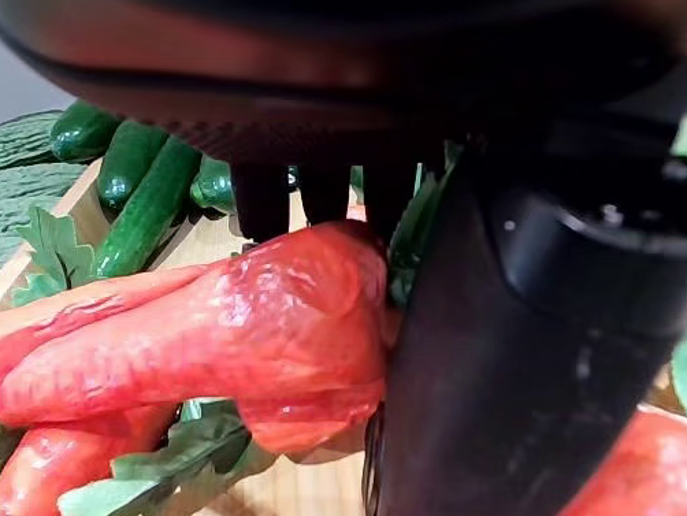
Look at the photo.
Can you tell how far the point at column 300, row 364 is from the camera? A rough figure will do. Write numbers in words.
seven centimetres
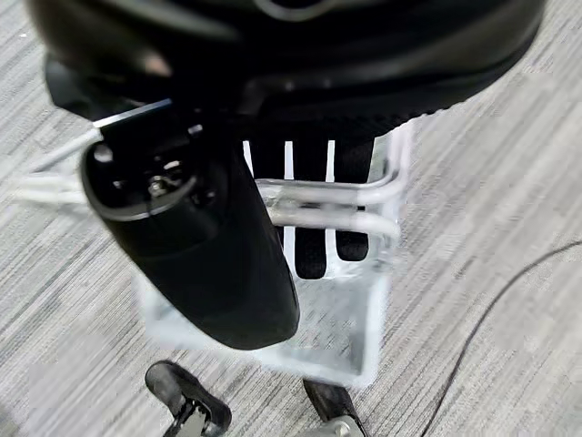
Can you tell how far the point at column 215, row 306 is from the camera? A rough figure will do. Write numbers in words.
seven centimetres
